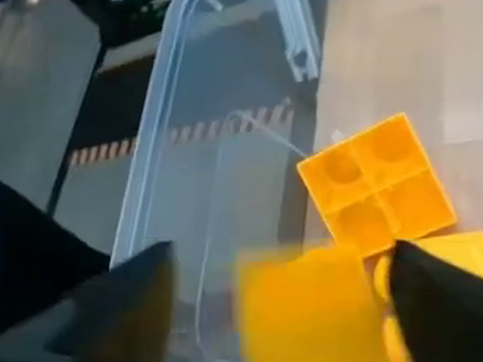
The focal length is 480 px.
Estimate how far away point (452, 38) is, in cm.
31.6
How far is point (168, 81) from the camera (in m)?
0.237
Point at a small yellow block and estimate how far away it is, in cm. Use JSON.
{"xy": [368, 175], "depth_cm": 26.0}
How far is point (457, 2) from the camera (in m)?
0.326
